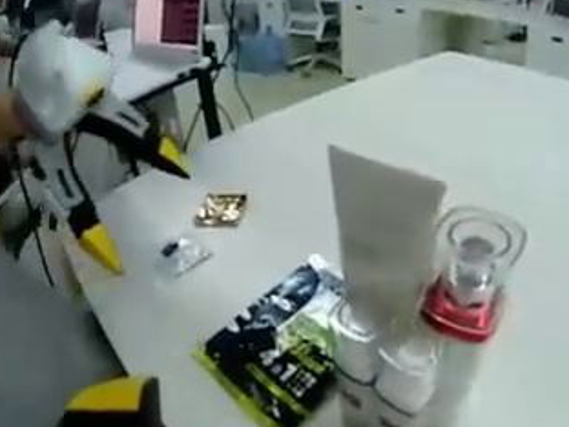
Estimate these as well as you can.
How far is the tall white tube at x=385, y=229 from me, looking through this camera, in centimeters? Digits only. 16.9
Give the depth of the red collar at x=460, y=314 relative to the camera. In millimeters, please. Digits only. 155
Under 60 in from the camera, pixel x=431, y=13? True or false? false
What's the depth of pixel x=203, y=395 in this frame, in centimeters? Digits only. 28.1
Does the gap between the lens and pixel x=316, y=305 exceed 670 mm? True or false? false
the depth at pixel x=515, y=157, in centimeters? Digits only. 49.7
